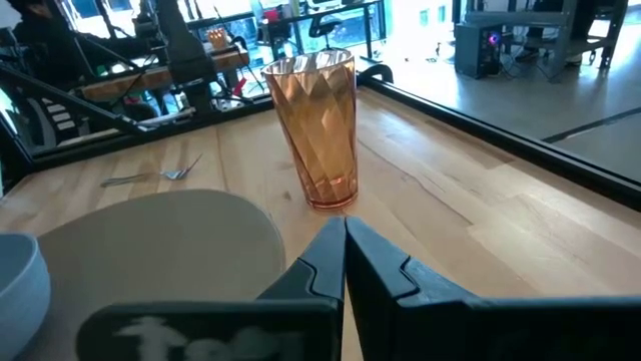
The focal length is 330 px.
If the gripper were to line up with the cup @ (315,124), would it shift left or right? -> left
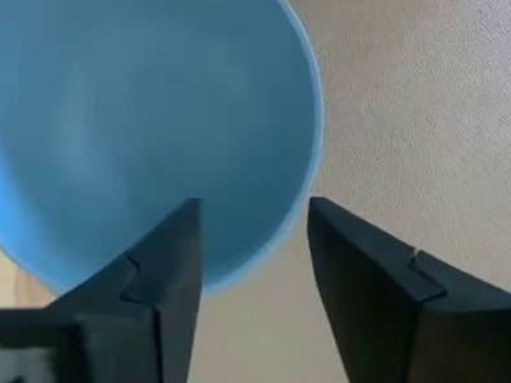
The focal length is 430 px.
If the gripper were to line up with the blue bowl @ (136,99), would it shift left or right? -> left
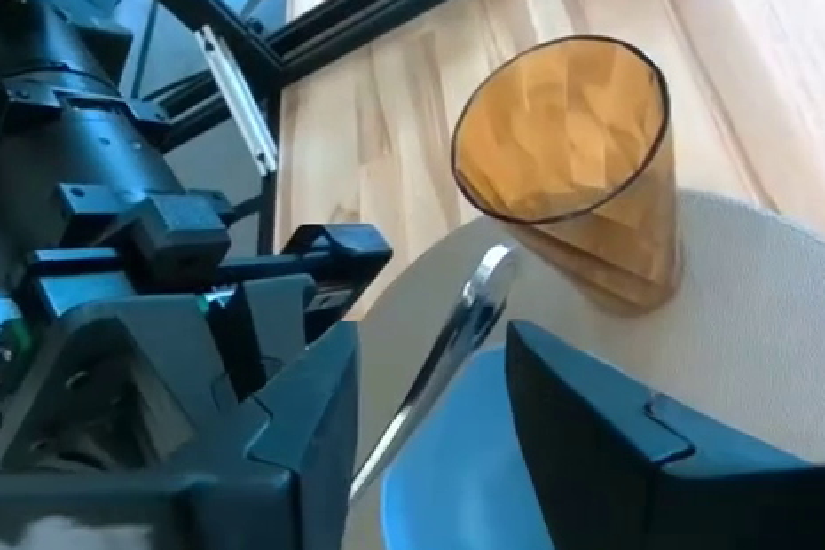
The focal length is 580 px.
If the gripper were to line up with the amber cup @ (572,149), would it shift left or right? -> right
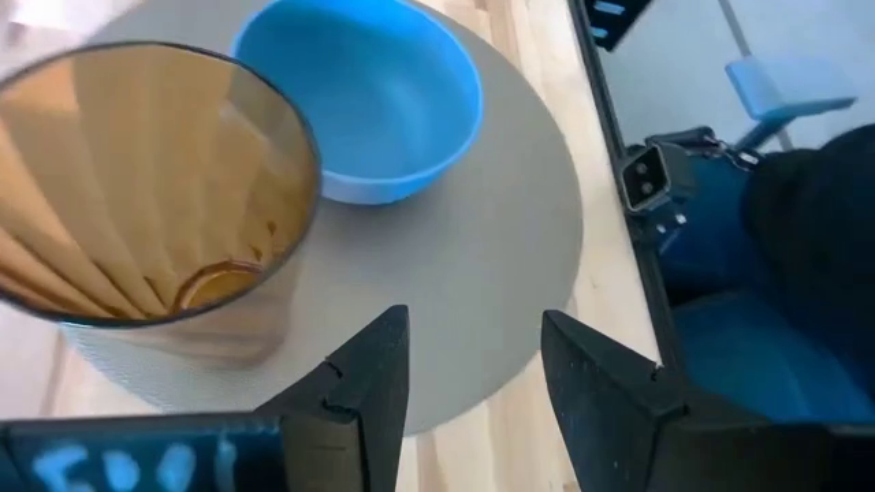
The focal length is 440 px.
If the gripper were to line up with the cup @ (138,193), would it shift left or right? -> left
